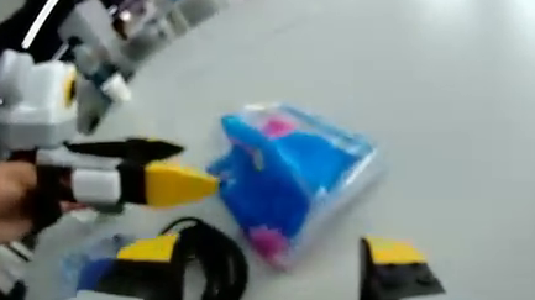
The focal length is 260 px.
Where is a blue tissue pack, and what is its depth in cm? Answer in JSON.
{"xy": [292, 168], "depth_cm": 16.5}
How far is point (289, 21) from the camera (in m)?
0.475
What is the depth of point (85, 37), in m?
3.311
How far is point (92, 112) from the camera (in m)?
3.196
